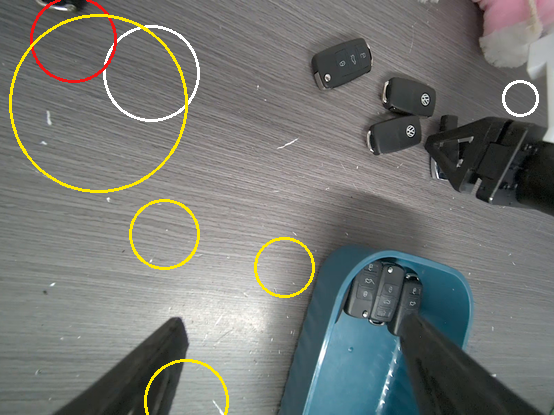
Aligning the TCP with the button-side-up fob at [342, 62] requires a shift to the right.
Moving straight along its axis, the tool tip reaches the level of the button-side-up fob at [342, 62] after eight inches.
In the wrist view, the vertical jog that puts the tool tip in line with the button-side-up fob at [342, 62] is four inches up.
